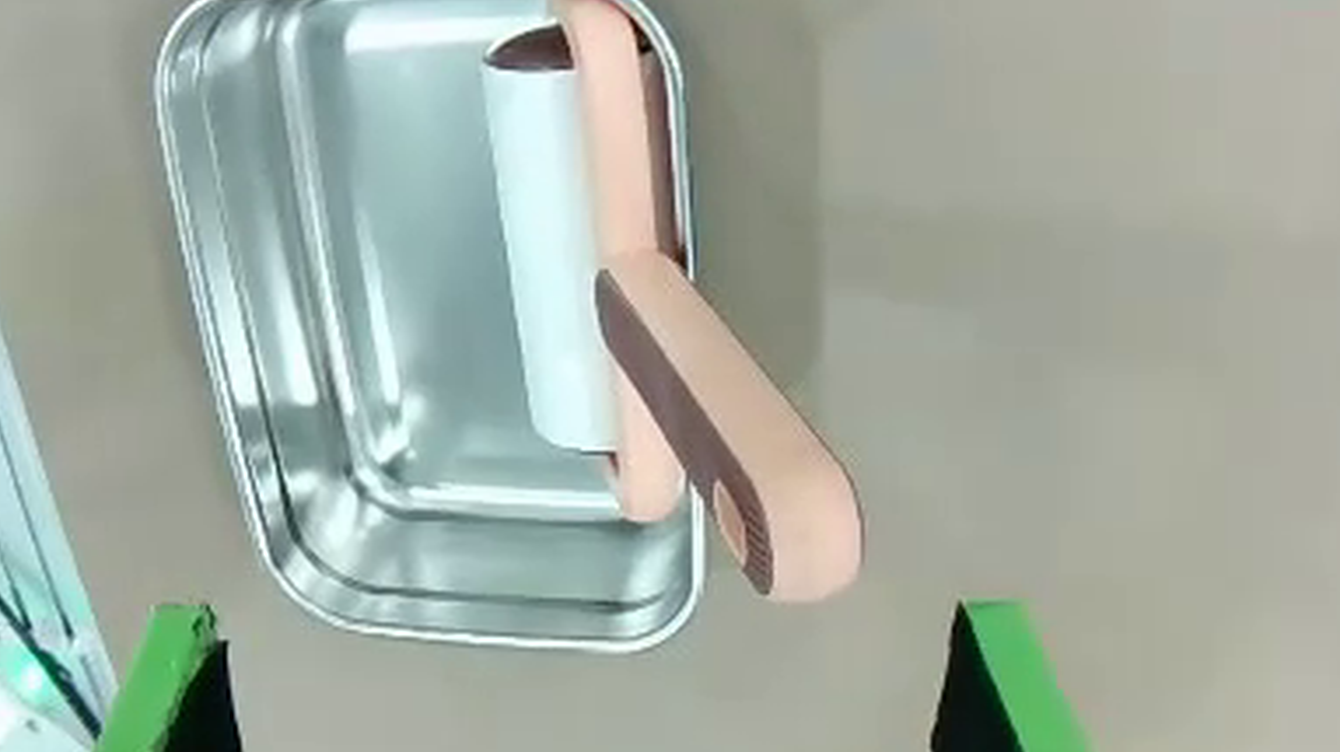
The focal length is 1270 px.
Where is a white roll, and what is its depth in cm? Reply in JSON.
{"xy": [533, 120], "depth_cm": 28.5}
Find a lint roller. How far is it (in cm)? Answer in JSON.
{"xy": [635, 376], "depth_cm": 25.9}
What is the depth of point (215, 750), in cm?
12.6
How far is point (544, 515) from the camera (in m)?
0.381
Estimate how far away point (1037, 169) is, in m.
0.317
